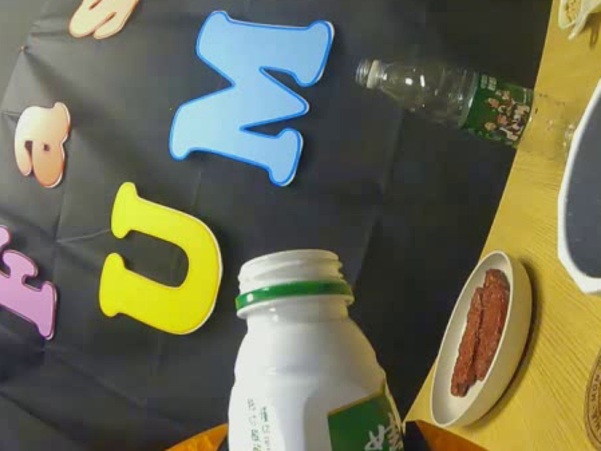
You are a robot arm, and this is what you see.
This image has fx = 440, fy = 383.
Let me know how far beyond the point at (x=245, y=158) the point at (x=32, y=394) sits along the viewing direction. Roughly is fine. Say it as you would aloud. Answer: Twenty-two centimetres
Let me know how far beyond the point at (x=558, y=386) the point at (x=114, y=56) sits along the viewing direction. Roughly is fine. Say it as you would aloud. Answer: Seventy-three centimetres
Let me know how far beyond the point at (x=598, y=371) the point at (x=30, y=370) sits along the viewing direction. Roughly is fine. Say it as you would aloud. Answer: Eighty-nine centimetres
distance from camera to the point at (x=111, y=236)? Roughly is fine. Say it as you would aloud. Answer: Ninety-three centimetres
